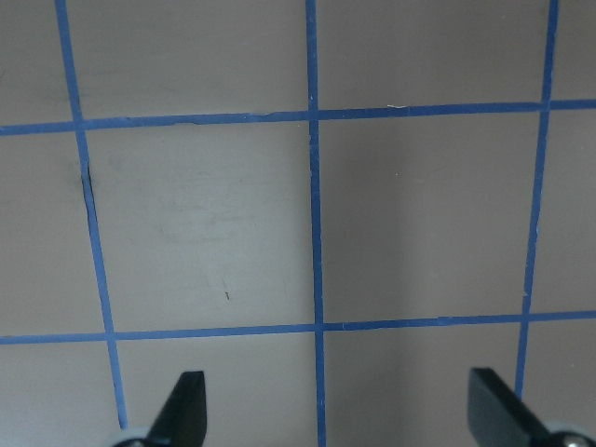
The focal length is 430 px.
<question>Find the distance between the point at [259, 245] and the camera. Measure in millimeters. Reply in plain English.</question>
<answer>Relative to the camera, the point at [259, 245] sits at a depth of 475 millimeters.</answer>
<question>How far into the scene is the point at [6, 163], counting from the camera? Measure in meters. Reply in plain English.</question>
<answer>The z-distance from the camera to the point at [6, 163] is 0.45 meters.</answer>
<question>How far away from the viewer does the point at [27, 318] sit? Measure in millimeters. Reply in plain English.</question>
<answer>The point at [27, 318] is at a depth of 490 millimeters.</answer>
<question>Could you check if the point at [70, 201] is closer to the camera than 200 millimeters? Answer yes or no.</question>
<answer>no</answer>
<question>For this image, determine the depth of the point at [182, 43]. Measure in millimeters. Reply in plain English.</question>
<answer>Measured from the camera, the point at [182, 43] is 426 millimeters away.</answer>
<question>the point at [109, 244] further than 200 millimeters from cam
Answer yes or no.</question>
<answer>yes</answer>
